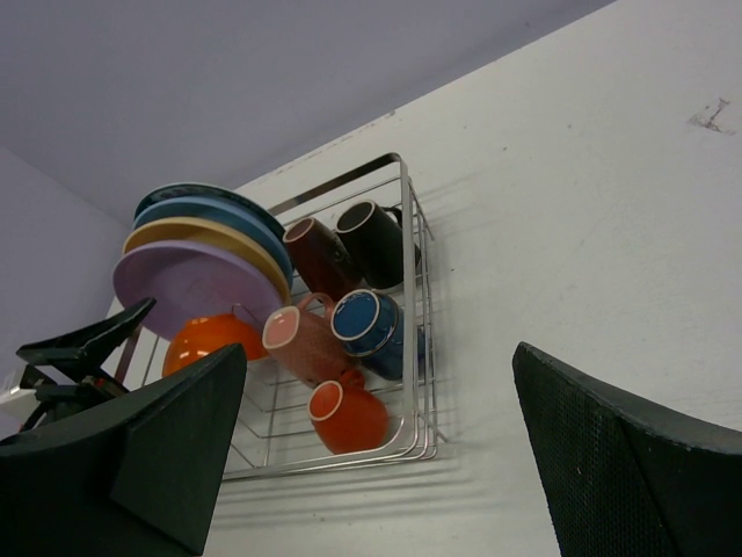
To push the orange bowl @ (204, 335) off the farther of the photo's left and right edges, which side of it do I poke, right or left? Left.
Trimming one side off the image so that the part of the orange bowl @ (204, 335) is cut out, which side goes, the left or right? Left.
